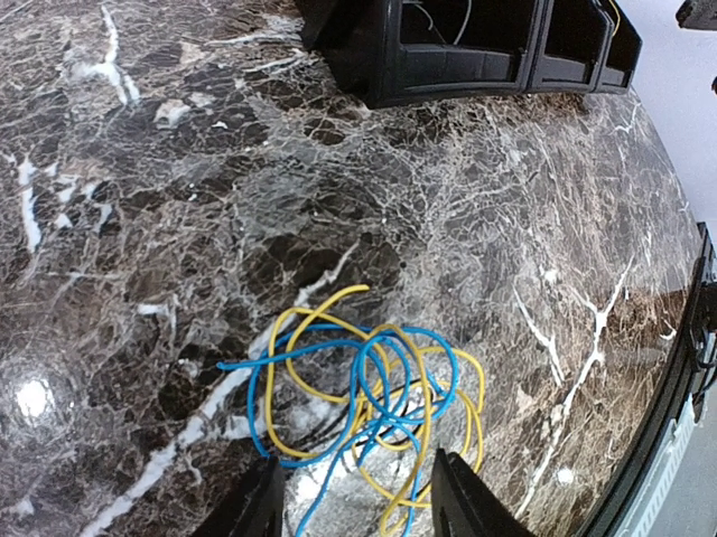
Query: Guess how far pixel 176,165 is from the lens. Use centimeters.
Result: 13.8cm
Query: how far is it pixel 611,435 to pixel 392,64
Use centimeters.
Result: 28.1cm
Query: Depth order question: does pixel 380,39 come after pixel 605,441 going away from the camera? Yes or no?
Result: no
Query: What distance separates pixel 611,435 from the camera, in centimeters?
Result: 21.9cm
Query: the depth at pixel 576,338, in centimeters?
Result: 21.7cm
Query: What's the depth to pixel 503,415, in centimeters?
Result: 17.9cm
